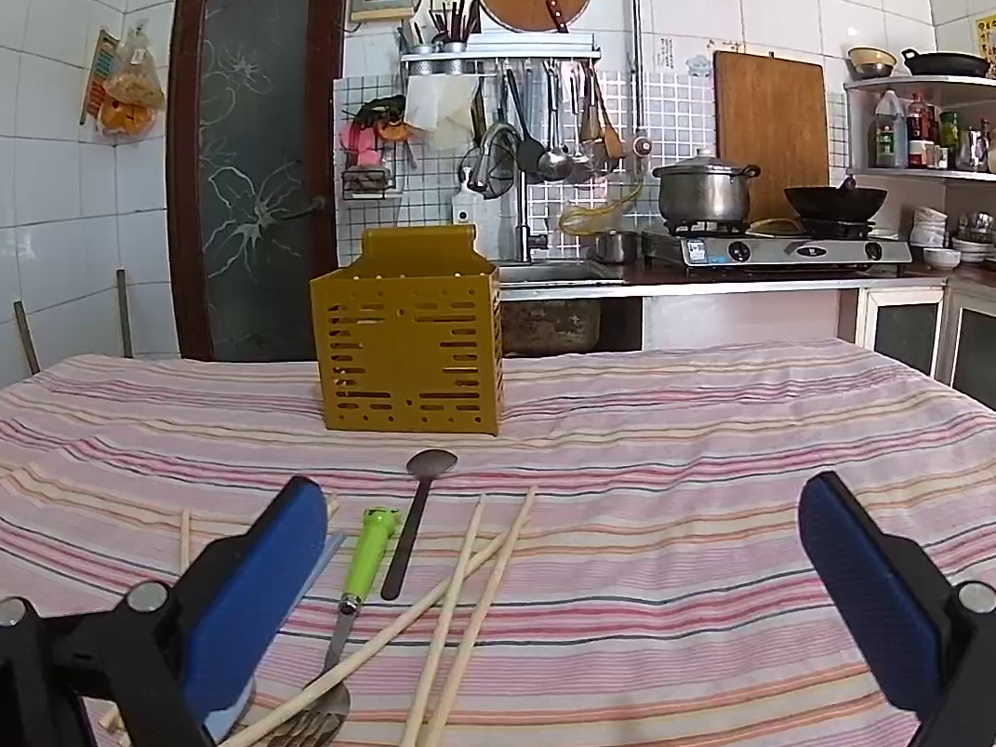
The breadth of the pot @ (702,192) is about 9 inches.
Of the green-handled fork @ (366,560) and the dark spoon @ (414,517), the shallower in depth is the green-handled fork.
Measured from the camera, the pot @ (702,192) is 54 inches away.
